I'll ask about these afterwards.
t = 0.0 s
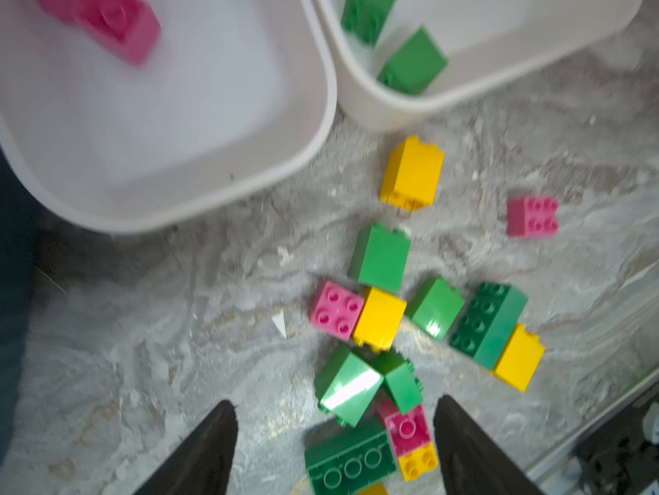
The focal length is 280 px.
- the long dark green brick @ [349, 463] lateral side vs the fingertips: right
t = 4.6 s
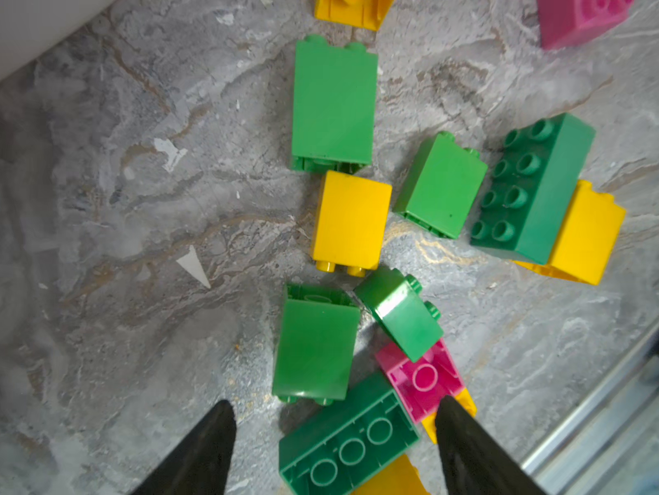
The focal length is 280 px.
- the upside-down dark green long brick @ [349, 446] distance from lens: 13.7 cm
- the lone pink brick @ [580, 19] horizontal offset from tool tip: right by 12.3 cm
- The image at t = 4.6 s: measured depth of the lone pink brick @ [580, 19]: 13.6 cm
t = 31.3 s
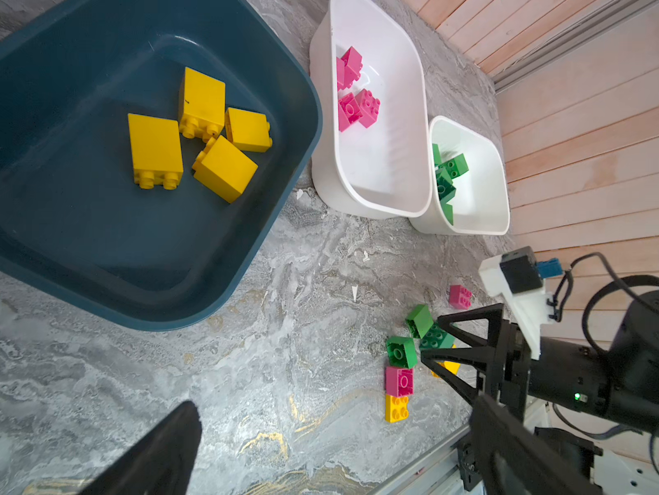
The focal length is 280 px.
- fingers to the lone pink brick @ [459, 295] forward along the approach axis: 32.8 cm
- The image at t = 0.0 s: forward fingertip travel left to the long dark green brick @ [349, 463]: 5.9 cm
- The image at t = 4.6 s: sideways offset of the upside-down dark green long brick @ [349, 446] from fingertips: right by 0.9 cm
